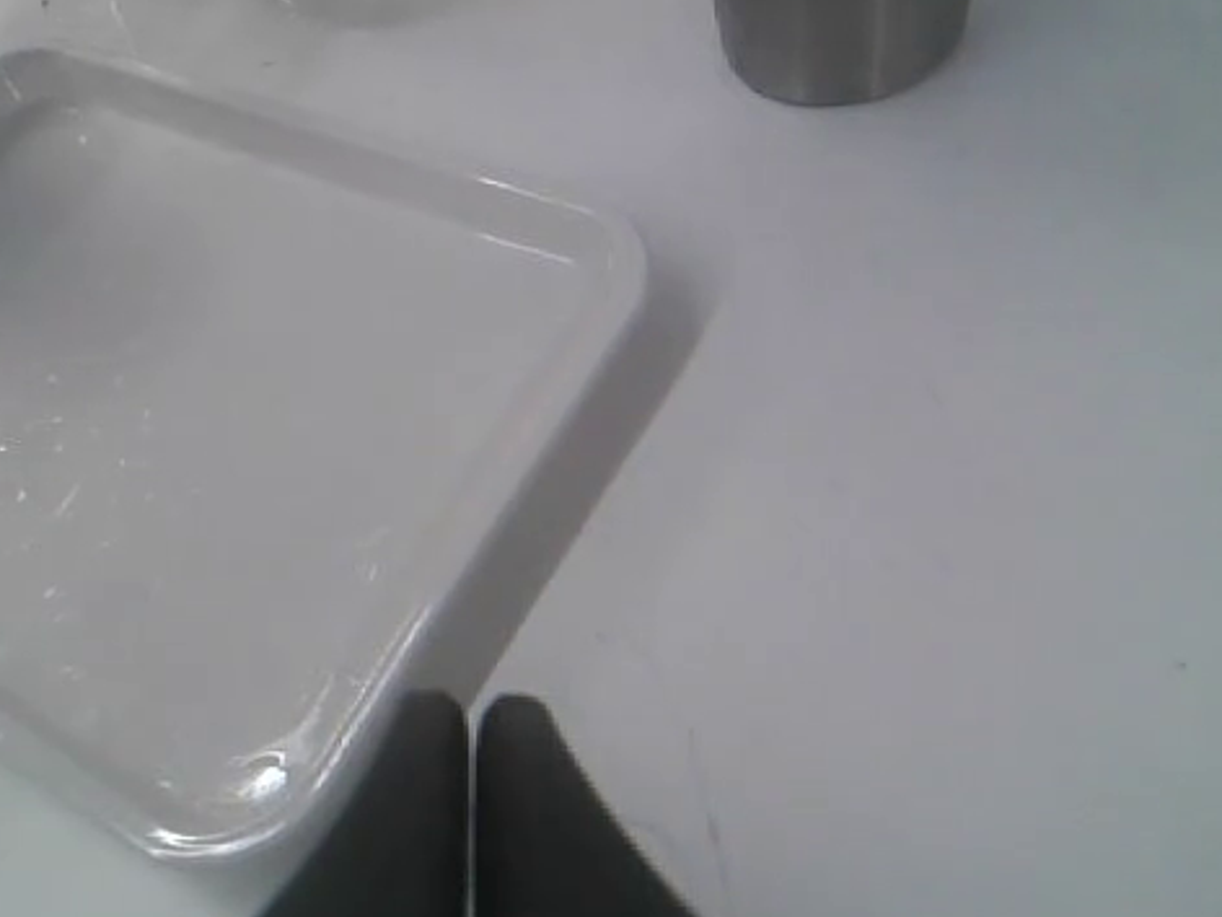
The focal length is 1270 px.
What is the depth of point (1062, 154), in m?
0.299
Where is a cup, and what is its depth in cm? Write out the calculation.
Location: (837, 9)
Edges: (718, 11), (966, 11)
Span in the image = 966 − 718 = 248 px
Actual span ≈ 5.9 cm
Distance from the camera = focal length × actual span ÷ span in the image = 1270 × 5.9 ÷ 248 = 30.2 cm
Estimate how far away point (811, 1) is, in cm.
29.6
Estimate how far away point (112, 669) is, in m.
0.288
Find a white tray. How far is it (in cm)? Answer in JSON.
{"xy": [141, 423], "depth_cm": 32.5}
